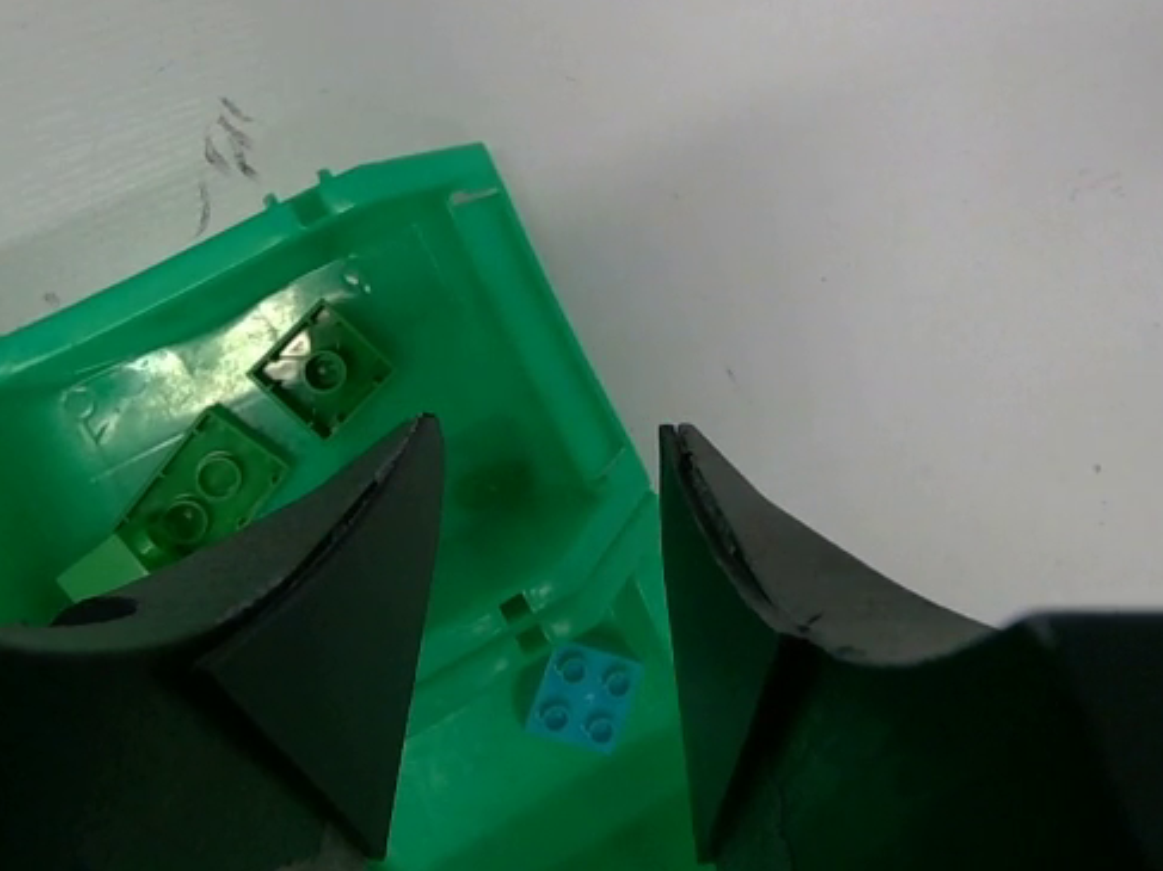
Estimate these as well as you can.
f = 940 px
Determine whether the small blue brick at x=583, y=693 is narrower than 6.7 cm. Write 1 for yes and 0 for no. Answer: 1
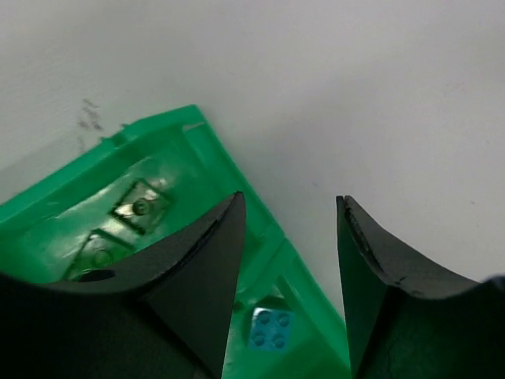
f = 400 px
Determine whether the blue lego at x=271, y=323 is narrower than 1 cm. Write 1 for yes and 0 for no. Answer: 0
